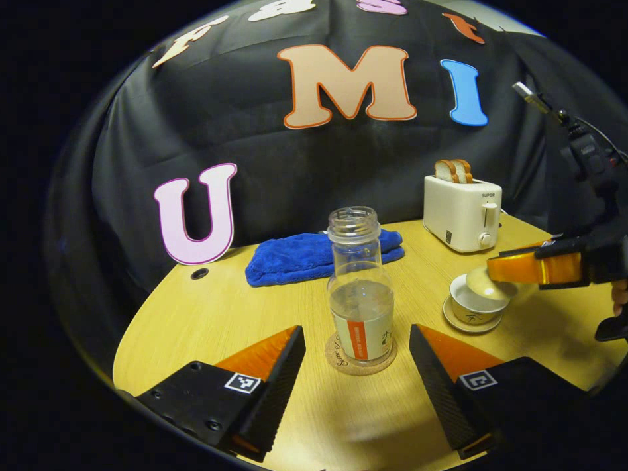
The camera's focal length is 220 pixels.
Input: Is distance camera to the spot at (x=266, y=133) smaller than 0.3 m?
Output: no
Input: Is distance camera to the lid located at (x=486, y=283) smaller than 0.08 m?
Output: no
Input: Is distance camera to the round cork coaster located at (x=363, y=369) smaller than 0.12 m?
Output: no
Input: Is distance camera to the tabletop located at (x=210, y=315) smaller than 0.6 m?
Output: yes
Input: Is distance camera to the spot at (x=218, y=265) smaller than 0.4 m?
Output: no
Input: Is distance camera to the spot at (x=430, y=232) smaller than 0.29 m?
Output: no
